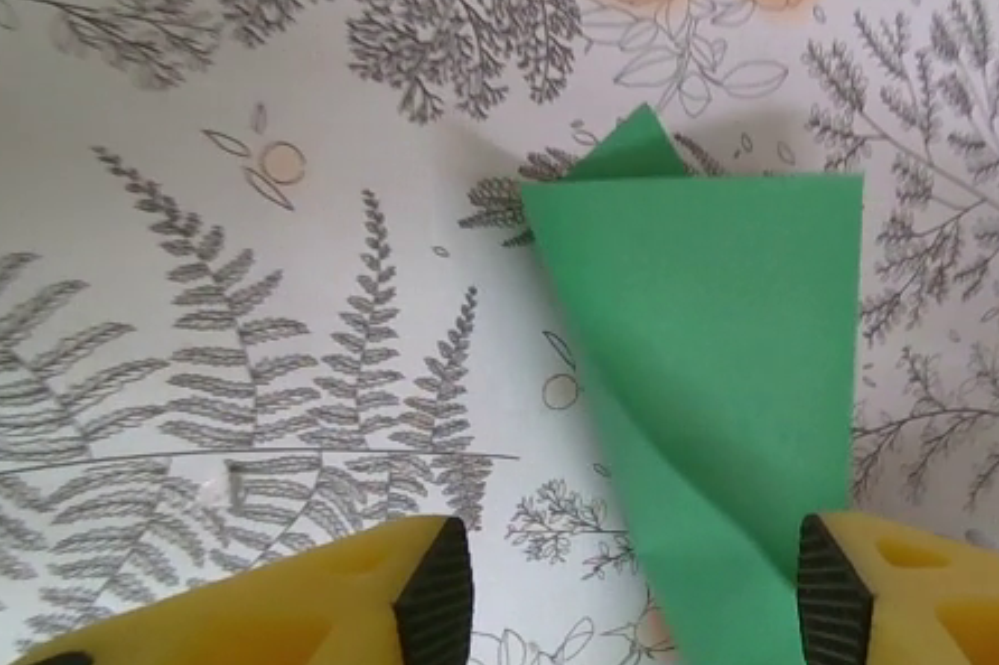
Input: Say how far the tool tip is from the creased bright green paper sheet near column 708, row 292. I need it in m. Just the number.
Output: 0.091
